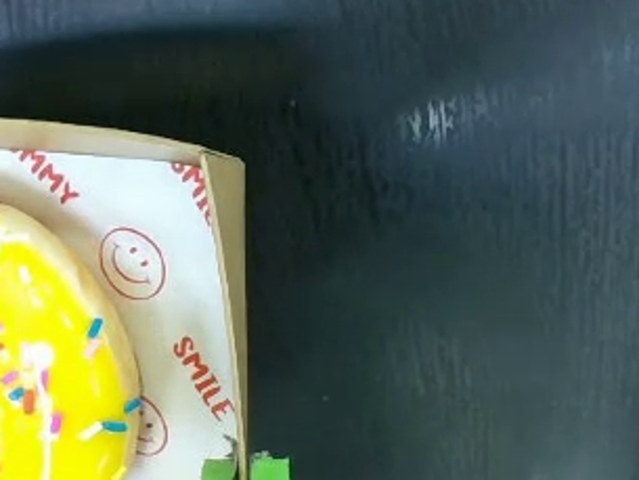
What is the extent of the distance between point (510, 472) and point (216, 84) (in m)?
0.159

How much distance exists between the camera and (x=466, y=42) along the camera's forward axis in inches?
7.74

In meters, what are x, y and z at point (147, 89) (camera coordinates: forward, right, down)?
(0.199, -0.046, -0.041)

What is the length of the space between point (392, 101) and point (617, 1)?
0.228 feet

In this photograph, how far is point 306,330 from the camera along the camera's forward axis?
22.6cm

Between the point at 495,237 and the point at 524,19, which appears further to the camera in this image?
the point at 495,237

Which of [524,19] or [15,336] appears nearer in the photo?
[15,336]

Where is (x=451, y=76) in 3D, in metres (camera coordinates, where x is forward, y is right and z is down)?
(0.200, 0.036, -0.044)

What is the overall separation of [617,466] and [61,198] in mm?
208

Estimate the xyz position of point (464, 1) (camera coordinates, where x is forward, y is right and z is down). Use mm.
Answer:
(193, 39, -63)

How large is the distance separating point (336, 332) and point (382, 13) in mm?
93

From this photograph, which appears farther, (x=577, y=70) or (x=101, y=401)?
(x=577, y=70)

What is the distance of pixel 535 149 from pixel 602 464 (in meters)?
0.116

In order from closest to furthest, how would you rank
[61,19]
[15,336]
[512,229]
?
[15,336] → [61,19] → [512,229]

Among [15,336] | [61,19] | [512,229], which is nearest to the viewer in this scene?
[15,336]

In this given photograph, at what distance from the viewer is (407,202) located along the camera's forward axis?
21.2 centimetres

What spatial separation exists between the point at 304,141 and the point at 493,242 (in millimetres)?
62

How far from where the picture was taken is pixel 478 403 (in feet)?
0.777

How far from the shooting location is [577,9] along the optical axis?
0.194m

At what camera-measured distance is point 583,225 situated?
0.215 meters

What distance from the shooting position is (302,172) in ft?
0.685

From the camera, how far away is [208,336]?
0.145 m

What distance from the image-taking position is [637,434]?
243 millimetres
